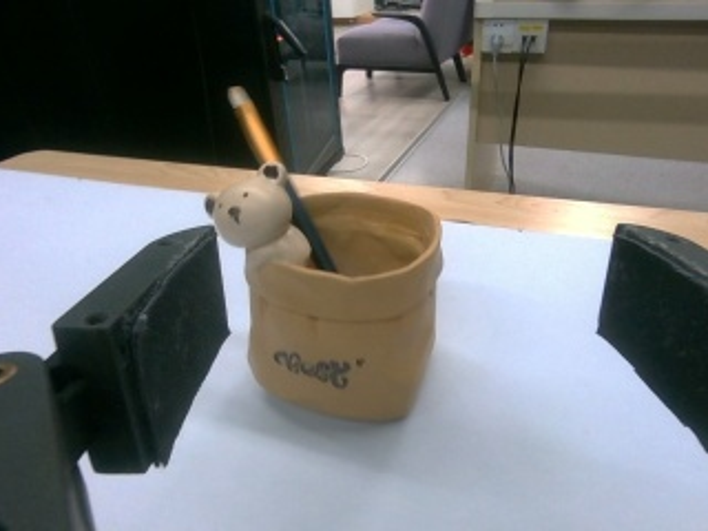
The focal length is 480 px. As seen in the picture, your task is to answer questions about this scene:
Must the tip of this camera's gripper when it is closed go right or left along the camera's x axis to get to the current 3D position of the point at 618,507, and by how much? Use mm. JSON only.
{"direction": "right", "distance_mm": 79}

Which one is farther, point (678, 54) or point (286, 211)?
point (678, 54)

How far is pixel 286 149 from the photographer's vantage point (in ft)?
5.366

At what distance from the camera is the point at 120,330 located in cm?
6.8

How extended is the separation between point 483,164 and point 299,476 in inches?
61.57

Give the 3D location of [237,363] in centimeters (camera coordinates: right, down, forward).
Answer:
(-5.7, 4.9, 24.3)

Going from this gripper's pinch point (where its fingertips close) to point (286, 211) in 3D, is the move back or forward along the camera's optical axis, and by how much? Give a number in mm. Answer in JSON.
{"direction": "forward", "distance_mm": 61}

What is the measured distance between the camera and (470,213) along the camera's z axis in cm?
40.0

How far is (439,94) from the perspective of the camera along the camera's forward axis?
332.7cm

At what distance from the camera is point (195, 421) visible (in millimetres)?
214

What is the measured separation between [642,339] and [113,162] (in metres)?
0.586

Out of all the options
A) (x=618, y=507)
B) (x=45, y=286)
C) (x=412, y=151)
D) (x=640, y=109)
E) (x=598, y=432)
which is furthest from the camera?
(x=412, y=151)

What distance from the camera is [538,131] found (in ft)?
4.594

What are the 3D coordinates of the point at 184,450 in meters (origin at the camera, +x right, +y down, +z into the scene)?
(-0.070, 0.077, 0.202)

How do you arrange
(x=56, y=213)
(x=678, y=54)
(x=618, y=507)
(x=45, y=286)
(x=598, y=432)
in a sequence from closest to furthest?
(x=618, y=507) < (x=598, y=432) < (x=45, y=286) < (x=56, y=213) < (x=678, y=54)

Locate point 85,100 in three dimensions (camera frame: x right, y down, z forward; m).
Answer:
(-0.744, -0.458, 1.369)

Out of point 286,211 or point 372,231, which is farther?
point 372,231

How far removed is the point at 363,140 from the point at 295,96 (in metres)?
0.993

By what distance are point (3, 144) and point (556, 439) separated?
1.496m

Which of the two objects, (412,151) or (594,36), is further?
(412,151)

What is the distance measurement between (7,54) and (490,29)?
1235mm

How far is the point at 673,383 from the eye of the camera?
3.26 inches

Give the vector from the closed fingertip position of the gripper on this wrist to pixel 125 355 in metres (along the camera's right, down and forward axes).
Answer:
(-0.047, 0.006, -0.043)

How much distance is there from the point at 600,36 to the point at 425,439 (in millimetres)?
1370

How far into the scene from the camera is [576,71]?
128.2 centimetres

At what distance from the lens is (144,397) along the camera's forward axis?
2.83 inches

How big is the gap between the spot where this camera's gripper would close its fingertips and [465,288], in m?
0.178
